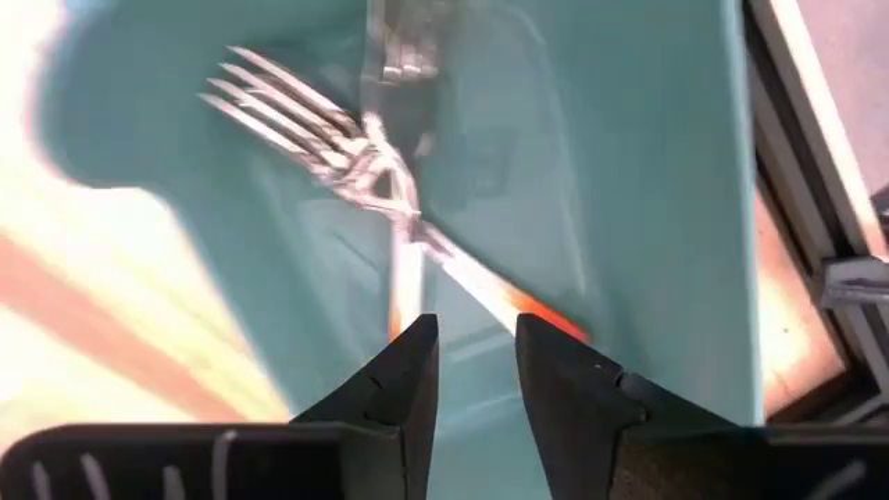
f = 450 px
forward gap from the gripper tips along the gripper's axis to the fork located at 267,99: 74 millimeters
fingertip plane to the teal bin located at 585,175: 82 millimeters
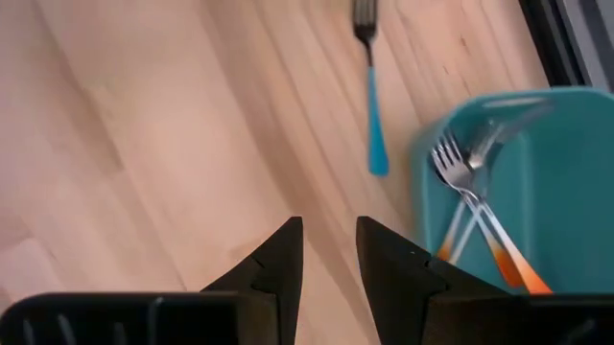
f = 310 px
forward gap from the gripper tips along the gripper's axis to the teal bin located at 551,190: 159 millimeters
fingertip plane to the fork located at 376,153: 172 millimeters
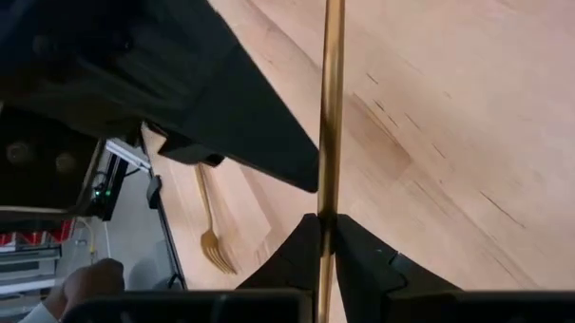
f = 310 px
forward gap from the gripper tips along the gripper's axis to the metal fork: 209 millimeters
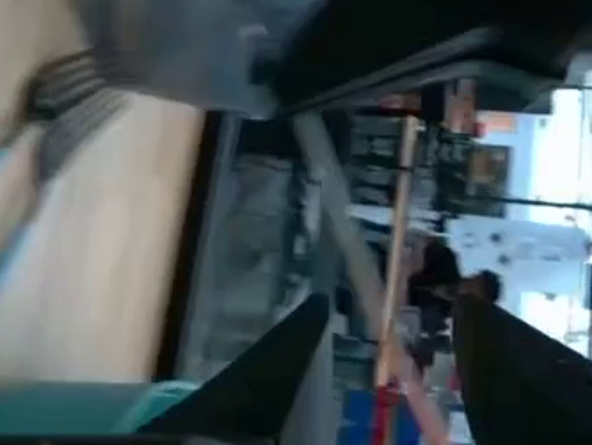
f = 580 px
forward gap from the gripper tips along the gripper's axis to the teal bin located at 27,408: 80 millimeters
